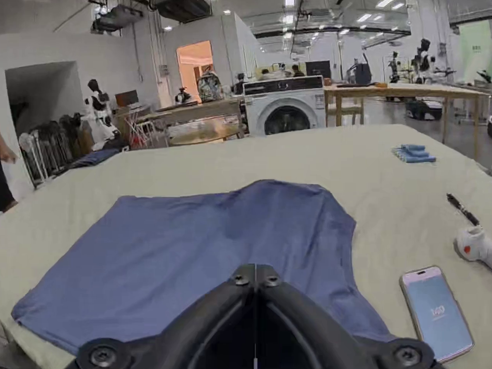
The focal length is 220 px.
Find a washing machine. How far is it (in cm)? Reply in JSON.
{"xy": [283, 105], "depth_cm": 157.0}
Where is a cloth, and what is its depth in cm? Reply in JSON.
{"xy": [154, 253], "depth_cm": 40.2}
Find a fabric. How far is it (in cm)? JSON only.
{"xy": [402, 212], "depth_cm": 39.9}
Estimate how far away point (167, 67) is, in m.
6.102
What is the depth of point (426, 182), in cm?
48.0
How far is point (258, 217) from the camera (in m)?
0.442
